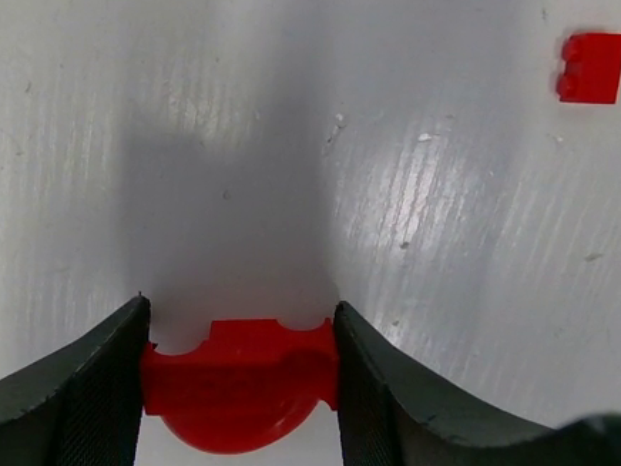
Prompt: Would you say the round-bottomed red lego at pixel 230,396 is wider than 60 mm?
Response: No.

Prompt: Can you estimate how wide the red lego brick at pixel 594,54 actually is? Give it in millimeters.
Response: 12 mm.

